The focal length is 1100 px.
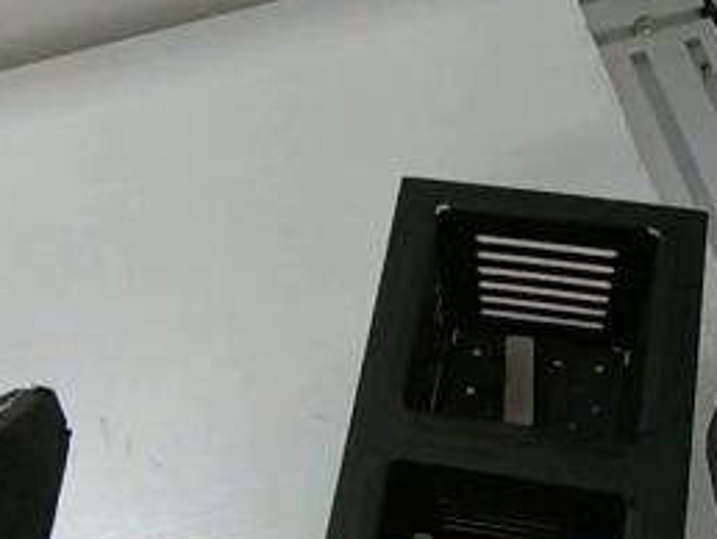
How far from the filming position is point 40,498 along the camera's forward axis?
14.3 cm

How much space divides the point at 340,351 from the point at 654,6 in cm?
26.2

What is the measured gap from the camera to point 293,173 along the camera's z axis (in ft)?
1.797

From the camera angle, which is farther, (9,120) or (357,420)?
(9,120)

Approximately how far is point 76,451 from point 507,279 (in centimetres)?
21.3

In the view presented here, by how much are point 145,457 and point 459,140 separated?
214 mm

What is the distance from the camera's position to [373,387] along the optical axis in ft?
1.164

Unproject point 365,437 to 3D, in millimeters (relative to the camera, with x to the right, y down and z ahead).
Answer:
(2, 53, 348)

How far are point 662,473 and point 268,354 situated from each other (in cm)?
22.1

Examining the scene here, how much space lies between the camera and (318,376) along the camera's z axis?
497 mm

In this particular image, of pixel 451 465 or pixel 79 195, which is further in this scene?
pixel 79 195

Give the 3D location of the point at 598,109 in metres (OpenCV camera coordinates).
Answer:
(0.120, -0.080, 0.543)

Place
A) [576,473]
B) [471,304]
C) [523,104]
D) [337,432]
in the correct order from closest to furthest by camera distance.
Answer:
[576,473], [471,304], [337,432], [523,104]

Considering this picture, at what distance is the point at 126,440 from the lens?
0.495 metres

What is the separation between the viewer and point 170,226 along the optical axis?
543 mm

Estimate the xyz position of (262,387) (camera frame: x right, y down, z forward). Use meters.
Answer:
(-0.043, 0.054, 0.499)

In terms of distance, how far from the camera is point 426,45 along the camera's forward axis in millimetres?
573

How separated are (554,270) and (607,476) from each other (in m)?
0.097

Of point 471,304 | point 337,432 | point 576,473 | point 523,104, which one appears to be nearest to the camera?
point 576,473

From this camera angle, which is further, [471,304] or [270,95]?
[270,95]

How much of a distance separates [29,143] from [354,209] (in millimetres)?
179

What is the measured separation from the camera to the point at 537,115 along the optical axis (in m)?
0.546

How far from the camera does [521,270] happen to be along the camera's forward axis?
412mm
